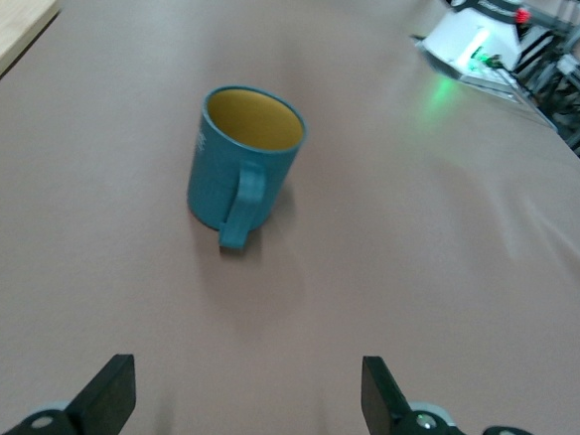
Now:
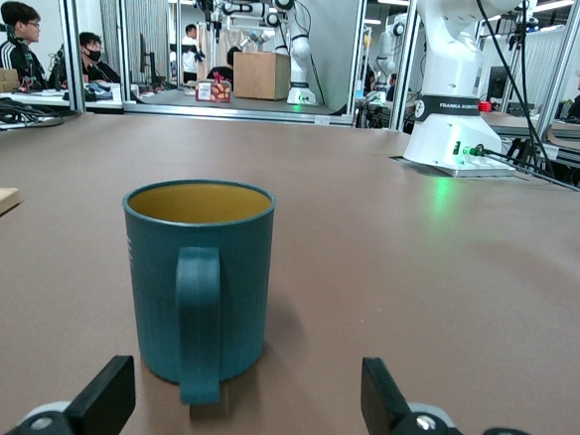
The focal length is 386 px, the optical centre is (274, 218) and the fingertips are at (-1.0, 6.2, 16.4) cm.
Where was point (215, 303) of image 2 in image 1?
[259, 202]
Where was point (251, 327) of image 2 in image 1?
[267, 206]
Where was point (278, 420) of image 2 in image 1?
[271, 263]
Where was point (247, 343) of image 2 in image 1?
[261, 213]
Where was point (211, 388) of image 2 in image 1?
[240, 241]
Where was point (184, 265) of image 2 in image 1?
[244, 175]
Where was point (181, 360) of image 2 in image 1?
[225, 220]
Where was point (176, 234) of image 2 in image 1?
[241, 151]
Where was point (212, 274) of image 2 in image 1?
[260, 185]
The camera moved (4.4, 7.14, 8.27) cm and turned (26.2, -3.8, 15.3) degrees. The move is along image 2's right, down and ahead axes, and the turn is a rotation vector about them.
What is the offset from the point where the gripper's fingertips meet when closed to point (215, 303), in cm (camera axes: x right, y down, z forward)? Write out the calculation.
Same point in image 1: (259, 202)
Lens distortion: small
Corrected for the turn = (259, 202) rotated by (-26.2, 3.8, -15.3) degrees = (306, 388)
Shift in x = 306 - 215 = 91 px
Pixels from centre = 306 - 274 = 32 px
Depth = (focal length * move right - pixels from centre * move ahead) / shift = (386 * 4.4 - 32 * 8.27) / 91 = (1698.4 - 264.64) / 91 = 1433.76 / 91 = 15.8 cm
Right of the camera = (x - centre x) * depth / focal length = (215 - 274) * 15.8 / 386 = -2.4 cm
Down from the camera = (y - centre y) * depth / focal length = (303 - 218) * 15.8 / 386 = 3.5 cm
Offset = (right, down, depth) - fingertips = (-2.4, 3.5, 15.8) - (-1.0, 6.2, 16.4) = (-1.4, -2.7, -0.6) cm
Between the fingers? no
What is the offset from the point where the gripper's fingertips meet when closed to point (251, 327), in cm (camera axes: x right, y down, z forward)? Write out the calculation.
Same point in image 1: (267, 206)
Lens distortion: small
Corrected for the turn = (267, 206) rotated by (-26.2, 3.8, -15.3) degrees = (316, 390)
Shift in x = 316 - 251 = 65 px
Pixels from centre = 316 - 274 = 42 px
Depth = (focal length * move right - pixels from centre * move ahead) / shift = (386 * 4.4 - 42 * 8.27) / 65 = (1698.4 - 347.34) / 65 = 1351.06 / 65 = 20.8 cm
Right of the camera = (x - centre x) * depth / focal length = (251 - 274) * 20.8 / 386 = -1.2 cm
Down from the camera = (y - centre y) * depth / focal length = (327 - 218) * 20.8 / 386 = 5.9 cm
Offset = (right, down, depth) - fingertips = (-1.2, 5.9, 20.8) - (-1.0, 6.2, 16.4) = (-0.2, -0.3, 4.4) cm
Between the fingers? no
